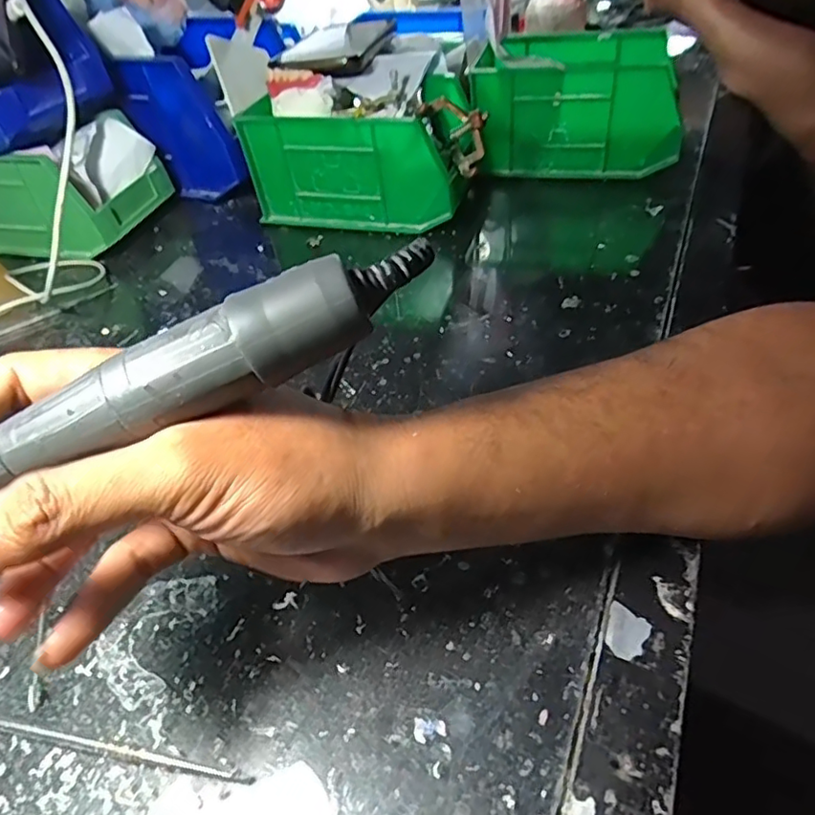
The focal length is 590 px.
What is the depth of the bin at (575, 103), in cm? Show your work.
Endpoints: (471, 105), (679, 105)
Actual span ~ 18.0 cm
Span in the image = 679 - 471 = 208 px
Depth = focal length * actual span / span in the image = 590 * 18.0 / 208 = 51.1 cm
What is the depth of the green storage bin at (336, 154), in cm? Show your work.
Endpoints: (238, 138), (467, 108)
Actual span ~ 19.0 cm
Span in the image = sqrt((467 - 238)**2 + (138 - 108)**2) = 231 px
Depth = focal length * actual span / span in the image = 590 * 19.0 / 231 = 48.5 cm
